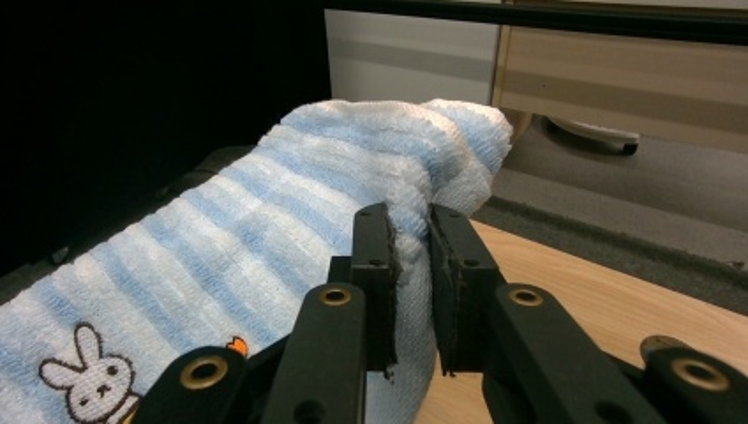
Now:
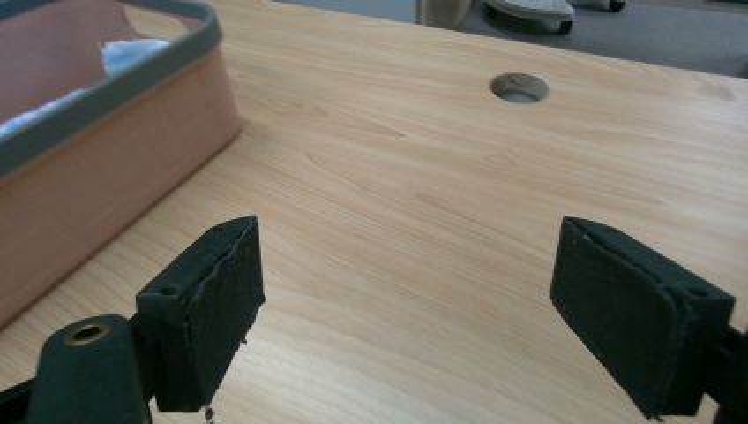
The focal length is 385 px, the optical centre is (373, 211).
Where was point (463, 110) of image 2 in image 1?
hidden
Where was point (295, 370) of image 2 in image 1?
out of view
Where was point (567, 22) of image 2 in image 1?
[631, 145]
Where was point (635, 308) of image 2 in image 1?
on the gripper
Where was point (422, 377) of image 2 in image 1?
out of view
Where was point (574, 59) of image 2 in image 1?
[724, 321]
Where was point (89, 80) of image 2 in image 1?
hidden
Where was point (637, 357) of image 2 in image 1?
on the gripper
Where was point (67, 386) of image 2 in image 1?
on the gripper
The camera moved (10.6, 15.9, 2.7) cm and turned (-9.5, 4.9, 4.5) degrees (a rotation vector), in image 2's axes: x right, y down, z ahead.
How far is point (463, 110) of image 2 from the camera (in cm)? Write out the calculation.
Match in image 1: hidden, so can't triangulate
Estimated depth ≈ 31.3 cm
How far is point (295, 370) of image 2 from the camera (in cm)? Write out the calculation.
Match in image 1: out of view, so can't triangulate
Estimated depth ≈ 18.2 cm
